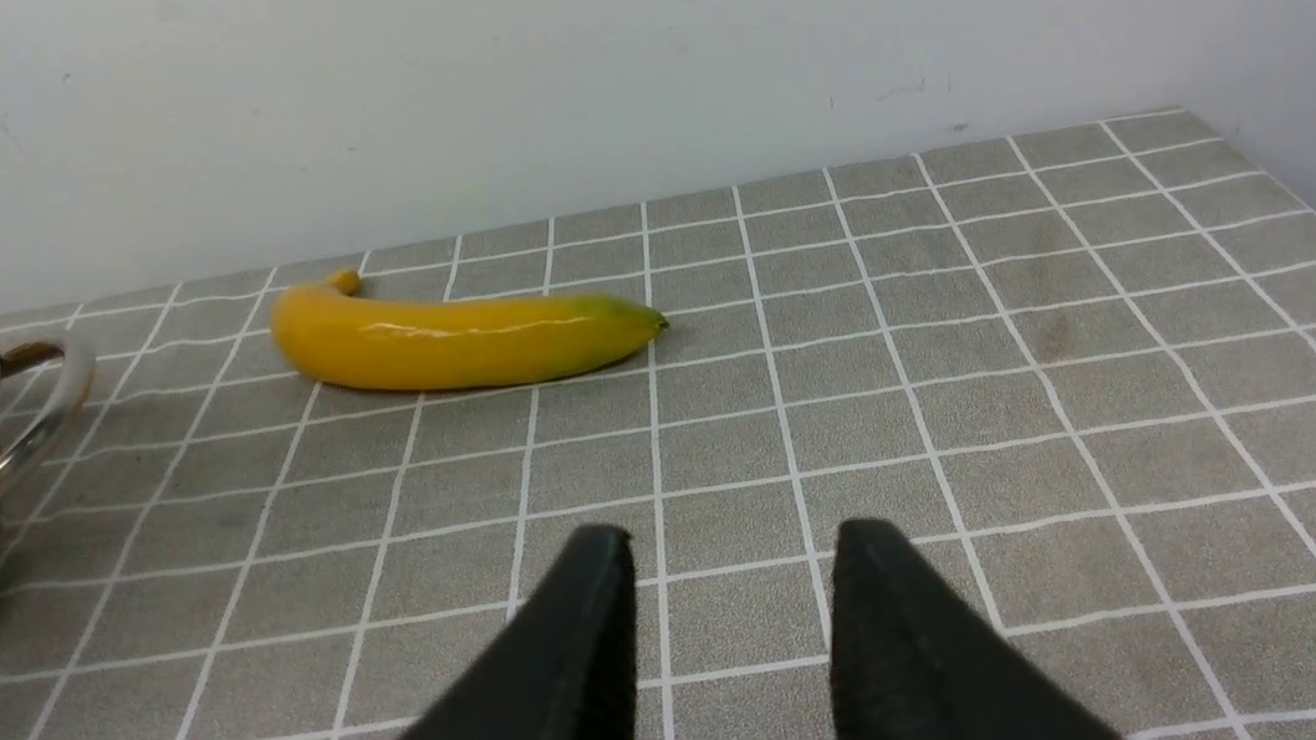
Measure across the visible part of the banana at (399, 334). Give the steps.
Physical size ~ 15.9 cm
Edge pixels: (271, 323), (635, 355)
Apparent size = sqrt((635 - 271)**2 + (355 - 323)**2) = 365 px
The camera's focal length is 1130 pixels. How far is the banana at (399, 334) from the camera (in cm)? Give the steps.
Distance = focal length * physical size / apparent size = 1130 * 15.9 / 365 = 49.2 cm
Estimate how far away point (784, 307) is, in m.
0.48
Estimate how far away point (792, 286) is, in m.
0.49
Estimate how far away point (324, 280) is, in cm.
57.2
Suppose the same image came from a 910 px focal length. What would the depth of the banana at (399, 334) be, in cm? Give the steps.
Distance = focal length * physical size / apparent size = 910 * 15.9 / 365 = 39.6 cm
